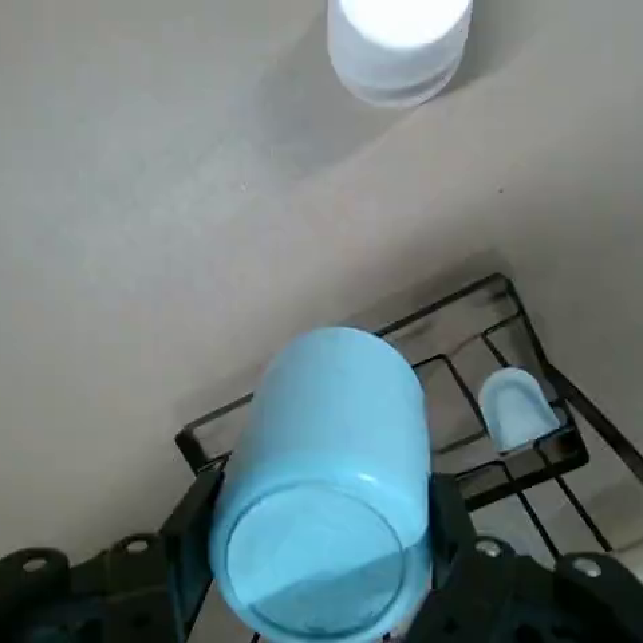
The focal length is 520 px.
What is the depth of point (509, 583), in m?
0.095
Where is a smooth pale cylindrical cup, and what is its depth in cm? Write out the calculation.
Location: (320, 545)
Endpoints: (224, 485), (427, 485)
Size in the image = 427 - 224 = 203 px
True size ~ 4.9 cm
Distance = focal length * true size / size in the image = 520 * 4.9 / 203 = 12.6 cm
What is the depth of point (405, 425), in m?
0.139
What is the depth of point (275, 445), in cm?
12.3
